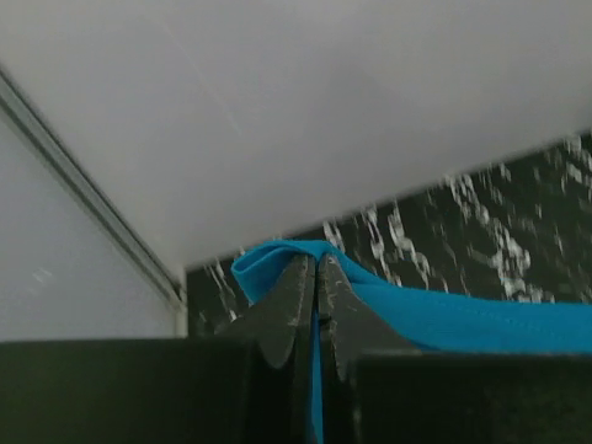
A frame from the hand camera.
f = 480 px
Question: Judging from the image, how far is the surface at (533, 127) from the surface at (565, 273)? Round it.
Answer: It's about 27 cm.

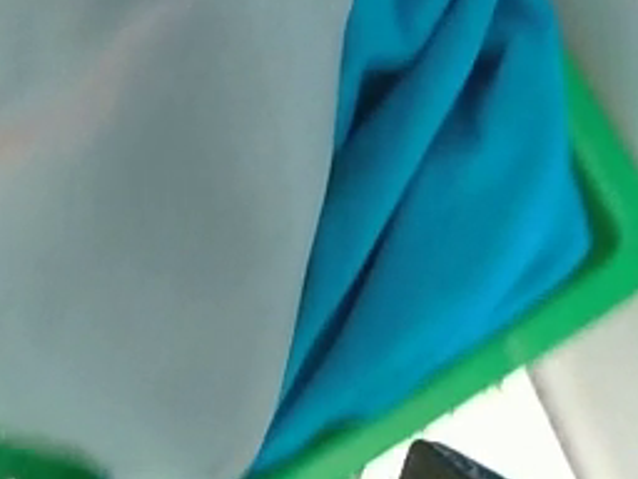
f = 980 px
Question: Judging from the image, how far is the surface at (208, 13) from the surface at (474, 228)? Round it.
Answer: It's about 8 cm.

